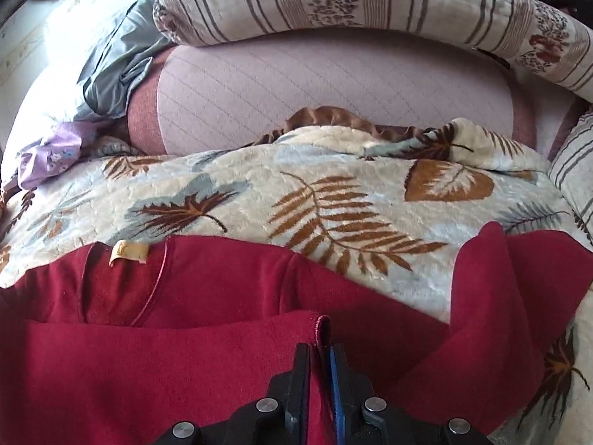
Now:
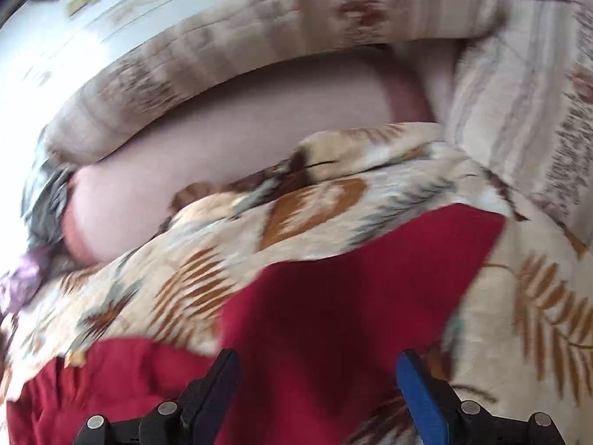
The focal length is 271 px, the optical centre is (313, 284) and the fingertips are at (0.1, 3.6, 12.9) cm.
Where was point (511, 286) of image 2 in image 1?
out of view
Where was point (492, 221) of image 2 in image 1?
[592, 258]
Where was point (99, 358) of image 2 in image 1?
[183, 257]
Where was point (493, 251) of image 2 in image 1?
out of view
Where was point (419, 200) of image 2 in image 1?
[536, 217]
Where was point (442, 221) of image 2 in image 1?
[562, 242]
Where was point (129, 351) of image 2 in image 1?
[249, 258]
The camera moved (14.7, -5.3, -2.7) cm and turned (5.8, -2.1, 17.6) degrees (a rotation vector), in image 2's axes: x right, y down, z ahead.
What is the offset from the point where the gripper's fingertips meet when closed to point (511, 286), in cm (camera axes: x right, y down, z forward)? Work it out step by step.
In image 1: out of view, so can't triangulate
Estimated depth: about 18.2 cm
Right of the camera: about 16.5 cm
Down from the camera: about 0.1 cm
From the fingertips = (right, down, depth) - fingertips = (16.5, 0.1, 18.2) - (0.1, 3.6, 12.9) = (16.4, -3.5, 5.3) cm
Is that point where the fingertips would close? no
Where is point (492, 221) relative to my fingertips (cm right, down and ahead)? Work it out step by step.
In image 1: (592, 258)
Lens distortion: too large to triangulate
Estimated depth: about 20.9 cm
Right of the camera: about 16.8 cm
Down from the camera: about -5.9 cm
From the fingertips = (right, down, depth) - fingertips = (16.8, -5.9, 20.9) - (0.1, 3.6, 12.9) = (16.7, -9.5, 8.0) cm
Is that point where the fingertips would close? no
